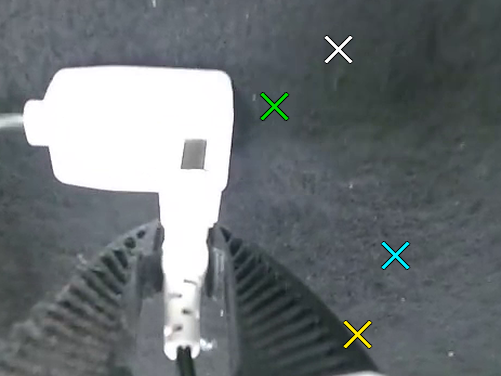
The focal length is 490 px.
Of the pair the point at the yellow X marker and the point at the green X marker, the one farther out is the point at the yellow X marker.
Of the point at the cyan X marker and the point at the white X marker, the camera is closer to the point at the white X marker.
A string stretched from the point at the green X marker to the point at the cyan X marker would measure 8 centimetres.
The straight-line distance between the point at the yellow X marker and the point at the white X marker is 13 centimetres.
